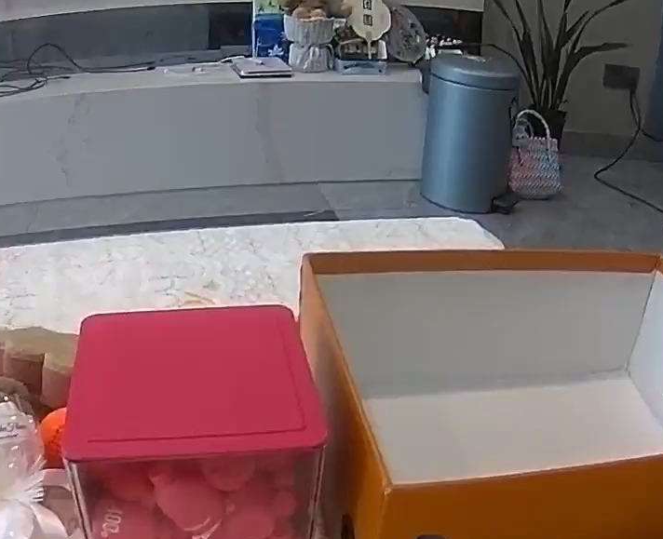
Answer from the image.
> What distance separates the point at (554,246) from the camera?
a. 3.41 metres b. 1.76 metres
b. 1.76 metres
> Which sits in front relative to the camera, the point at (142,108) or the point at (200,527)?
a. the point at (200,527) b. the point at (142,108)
a. the point at (200,527)
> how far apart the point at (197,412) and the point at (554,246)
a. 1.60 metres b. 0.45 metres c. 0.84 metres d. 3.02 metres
a. 1.60 metres
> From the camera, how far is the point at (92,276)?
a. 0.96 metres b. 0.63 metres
b. 0.63 metres
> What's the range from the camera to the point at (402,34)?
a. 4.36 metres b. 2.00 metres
b. 2.00 metres
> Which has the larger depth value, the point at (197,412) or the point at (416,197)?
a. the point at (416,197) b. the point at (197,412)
a. the point at (416,197)
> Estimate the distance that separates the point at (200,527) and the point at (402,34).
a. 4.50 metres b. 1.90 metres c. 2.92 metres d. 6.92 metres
b. 1.90 metres
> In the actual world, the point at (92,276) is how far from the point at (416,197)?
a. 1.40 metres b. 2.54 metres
a. 1.40 metres
